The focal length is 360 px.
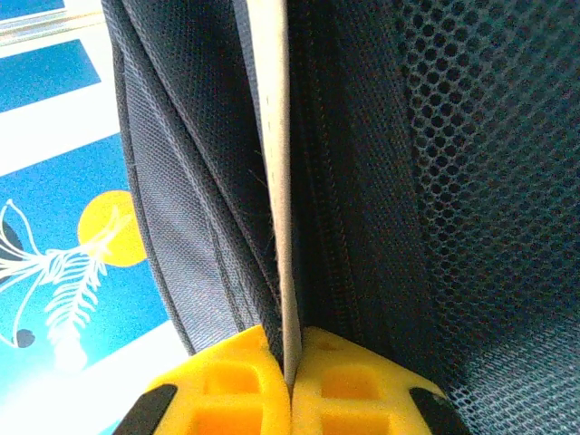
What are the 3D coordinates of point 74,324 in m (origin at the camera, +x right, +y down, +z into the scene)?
(-0.425, 0.214, 0.702)

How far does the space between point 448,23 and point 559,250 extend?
0.05 meters

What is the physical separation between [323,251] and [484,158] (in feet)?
0.15

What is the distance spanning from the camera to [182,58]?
0.293 ft

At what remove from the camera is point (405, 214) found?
0.298 ft

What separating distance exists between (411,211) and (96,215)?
767mm

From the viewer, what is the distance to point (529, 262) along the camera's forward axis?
80 millimetres

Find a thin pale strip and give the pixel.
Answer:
(276, 181)

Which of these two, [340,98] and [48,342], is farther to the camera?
[48,342]

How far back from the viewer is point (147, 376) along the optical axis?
75.0 centimetres

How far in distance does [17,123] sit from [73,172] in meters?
0.13

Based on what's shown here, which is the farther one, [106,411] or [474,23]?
[106,411]

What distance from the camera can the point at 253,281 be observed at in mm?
83

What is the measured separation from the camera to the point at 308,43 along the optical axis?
3.31 inches

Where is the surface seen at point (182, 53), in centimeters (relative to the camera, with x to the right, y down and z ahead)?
(-2.7, -4.1, 9.0)

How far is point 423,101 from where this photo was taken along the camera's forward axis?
78 mm

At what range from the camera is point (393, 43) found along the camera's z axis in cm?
7.7
